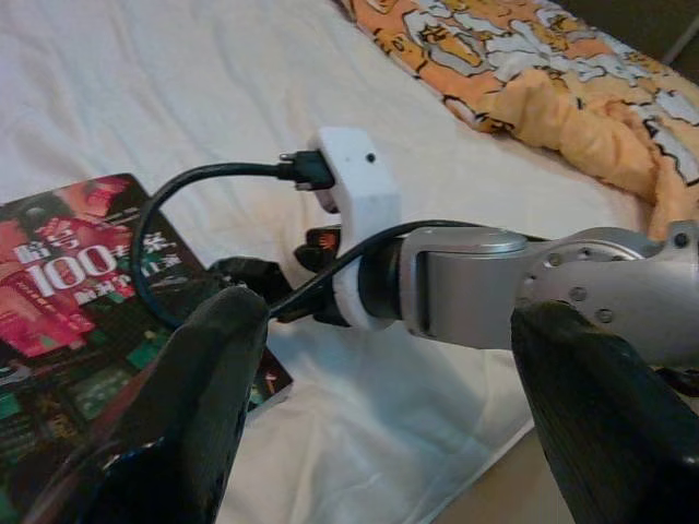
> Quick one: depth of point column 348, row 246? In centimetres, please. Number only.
23.9
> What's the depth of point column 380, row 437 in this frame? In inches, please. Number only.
11.2
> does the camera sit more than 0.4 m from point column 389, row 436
No.
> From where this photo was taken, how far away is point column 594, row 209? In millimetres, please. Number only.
534
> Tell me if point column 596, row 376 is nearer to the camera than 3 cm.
No.
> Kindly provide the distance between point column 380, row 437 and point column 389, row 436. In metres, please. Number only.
0.007
